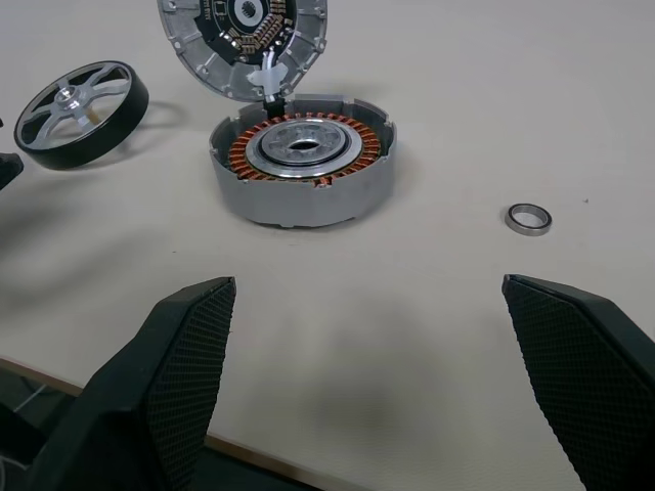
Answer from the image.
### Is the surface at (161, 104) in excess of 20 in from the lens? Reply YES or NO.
NO

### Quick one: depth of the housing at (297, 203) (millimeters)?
The housing at (297, 203) lies at roughly 178 mm from the camera.

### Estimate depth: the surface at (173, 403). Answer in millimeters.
The surface at (173, 403) has a depth from the camera of 65 mm.

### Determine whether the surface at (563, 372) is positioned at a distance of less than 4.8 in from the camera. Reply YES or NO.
YES

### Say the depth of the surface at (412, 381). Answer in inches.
The surface at (412, 381) has a depth from the camera of 5.3 in.

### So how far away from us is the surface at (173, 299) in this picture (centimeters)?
From the viewpoint of this photo, the surface at (173, 299) is 8.0 cm away.

